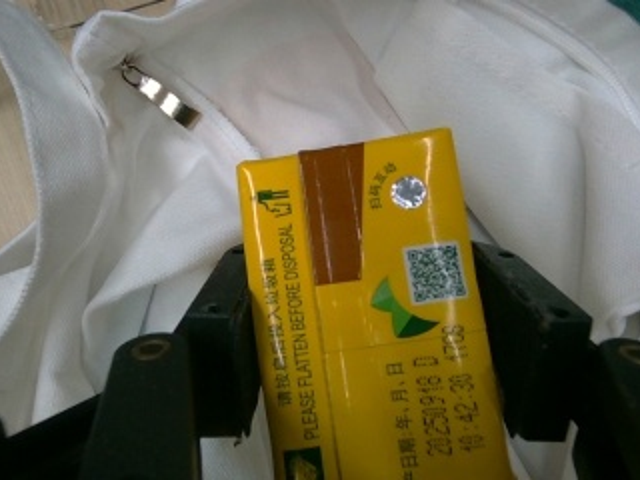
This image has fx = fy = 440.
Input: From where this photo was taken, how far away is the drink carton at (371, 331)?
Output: The depth is 0.088 m.
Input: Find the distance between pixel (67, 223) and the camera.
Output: Estimated at 0.128 m.
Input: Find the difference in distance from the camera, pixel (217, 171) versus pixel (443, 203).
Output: 0.079 m, approximately.
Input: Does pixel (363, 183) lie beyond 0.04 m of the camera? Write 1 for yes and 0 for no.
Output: 1
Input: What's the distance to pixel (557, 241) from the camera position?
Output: It's about 0.158 m away.
